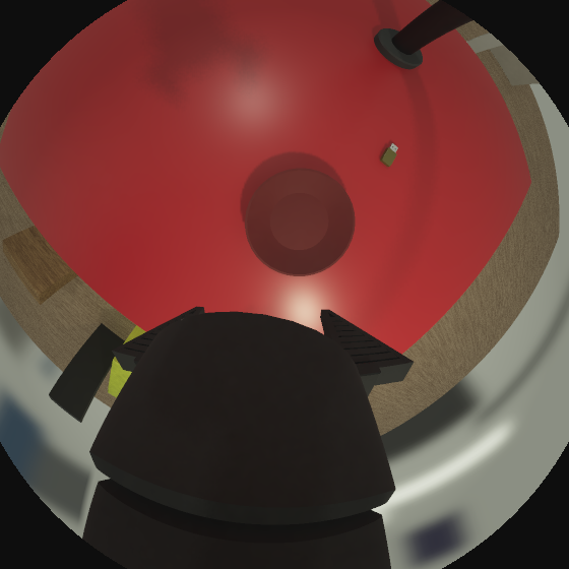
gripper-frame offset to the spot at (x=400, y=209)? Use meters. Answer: 0.204 m to the right, 0.055 m up and 0.198 m forward
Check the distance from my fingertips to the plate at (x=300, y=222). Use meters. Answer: about 0.191 m
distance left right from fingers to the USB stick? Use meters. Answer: 0.170 m to the right
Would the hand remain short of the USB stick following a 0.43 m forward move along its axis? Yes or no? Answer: no
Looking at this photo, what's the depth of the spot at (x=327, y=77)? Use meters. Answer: about 0.174 m
